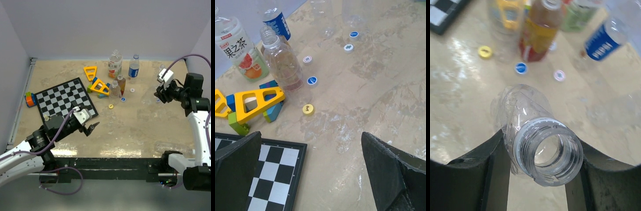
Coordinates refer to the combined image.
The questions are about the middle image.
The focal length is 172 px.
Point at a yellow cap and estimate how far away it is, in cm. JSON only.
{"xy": [307, 109], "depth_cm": 43.5}
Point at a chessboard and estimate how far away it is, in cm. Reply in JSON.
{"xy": [265, 176], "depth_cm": 35.3}
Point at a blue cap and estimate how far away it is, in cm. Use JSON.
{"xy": [312, 80], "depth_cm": 48.0}
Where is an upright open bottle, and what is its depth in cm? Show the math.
Position in the image: (282, 66)
Edge pixels: (270, 73), (297, 59)
Span in pixels = √((297 − 270)² + (73 − 59)²) = 30 px
True span ≈ 6.0 cm
Depth = focal length × true span / span in pixels = 172 × 6.0 / 30 = 34.4 cm
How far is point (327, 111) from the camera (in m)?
0.432
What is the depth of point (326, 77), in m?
0.494
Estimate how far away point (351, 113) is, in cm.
41.3
